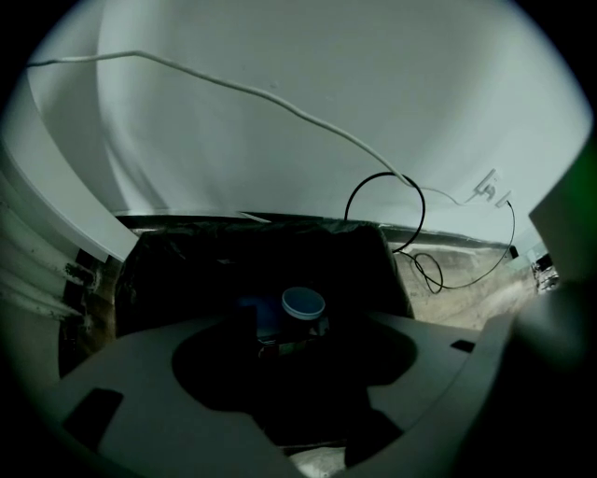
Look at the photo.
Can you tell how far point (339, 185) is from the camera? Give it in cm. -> 29.6 cm.
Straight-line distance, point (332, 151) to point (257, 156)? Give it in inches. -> 5.4 in.
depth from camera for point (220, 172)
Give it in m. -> 0.256 m.
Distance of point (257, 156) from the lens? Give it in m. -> 0.233 m.
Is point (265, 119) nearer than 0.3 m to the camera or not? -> Yes.
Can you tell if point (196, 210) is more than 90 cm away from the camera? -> No.
